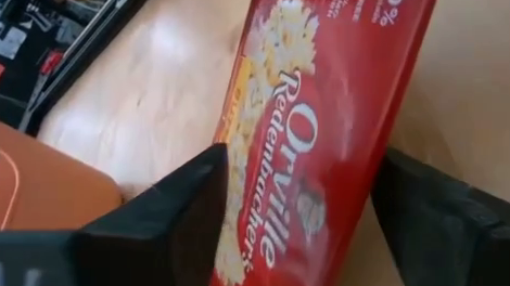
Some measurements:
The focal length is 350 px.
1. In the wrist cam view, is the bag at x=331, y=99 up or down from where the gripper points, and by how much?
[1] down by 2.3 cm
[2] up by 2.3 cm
2
